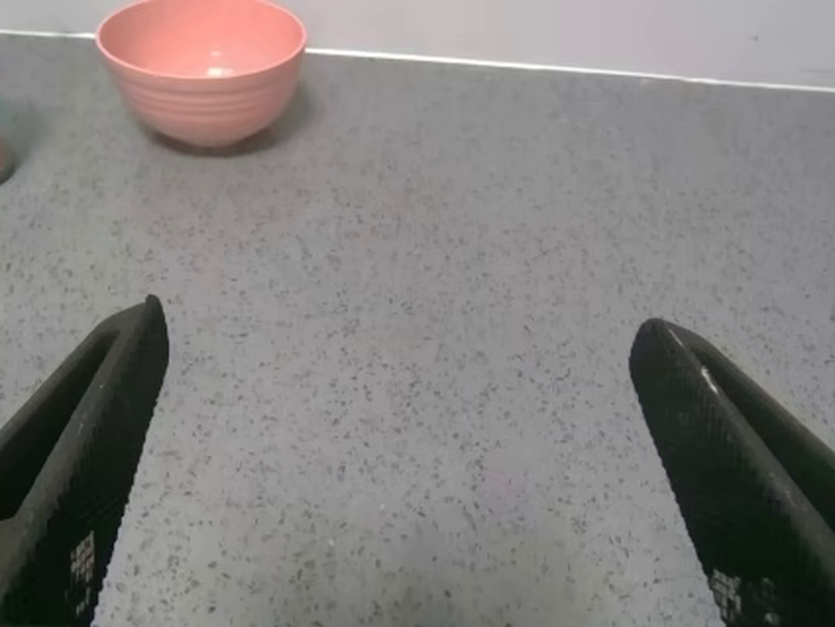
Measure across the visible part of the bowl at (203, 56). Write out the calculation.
True size ≈ 12.5 cm
Opposite edges: (111, 73), (297, 73)
Apparent size = 297 - 111 = 186 px
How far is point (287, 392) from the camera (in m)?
0.330
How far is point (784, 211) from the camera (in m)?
0.473
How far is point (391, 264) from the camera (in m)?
0.405
